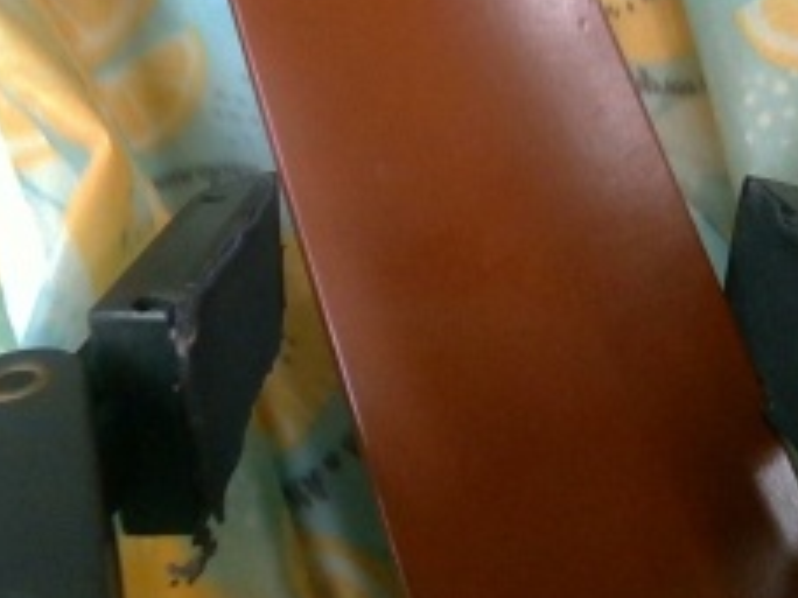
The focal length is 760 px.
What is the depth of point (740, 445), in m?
0.081
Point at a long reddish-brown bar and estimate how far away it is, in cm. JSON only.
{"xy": [586, 484], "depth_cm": 8.0}
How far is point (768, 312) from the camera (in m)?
0.084
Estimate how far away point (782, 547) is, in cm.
7.9
